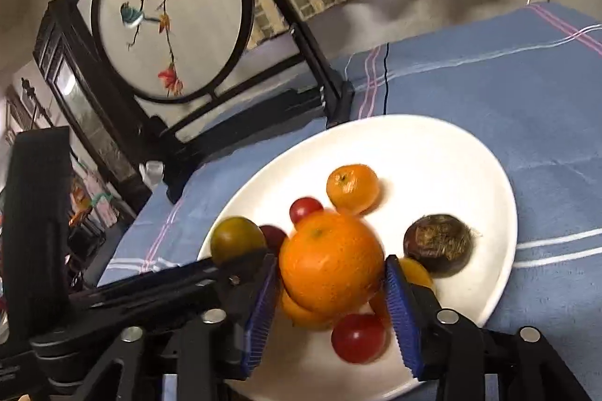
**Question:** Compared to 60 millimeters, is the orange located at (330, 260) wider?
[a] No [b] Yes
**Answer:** [a] No

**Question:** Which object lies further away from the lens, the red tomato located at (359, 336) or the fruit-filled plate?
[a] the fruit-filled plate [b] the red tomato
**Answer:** [a] the fruit-filled plate

